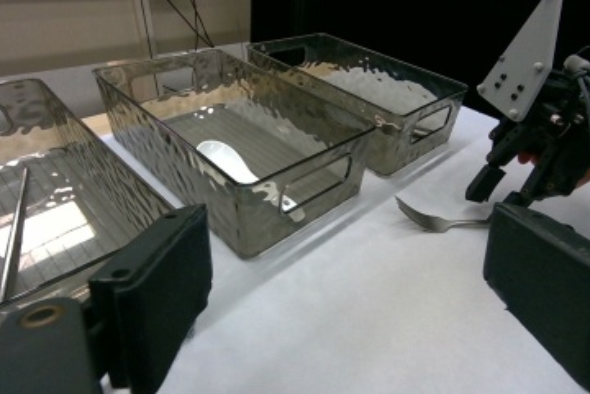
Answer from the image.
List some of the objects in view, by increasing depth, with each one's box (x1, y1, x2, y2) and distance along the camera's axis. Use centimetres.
1. metal fork: [395, 197, 490, 233], 33.7 cm
2. white spoon: [197, 140, 305, 222], 36.0 cm
3. clear gray plastic bin: [247, 33, 467, 176], 36.4 cm
4. clear gray plastic bin: [95, 49, 375, 258], 41.5 cm

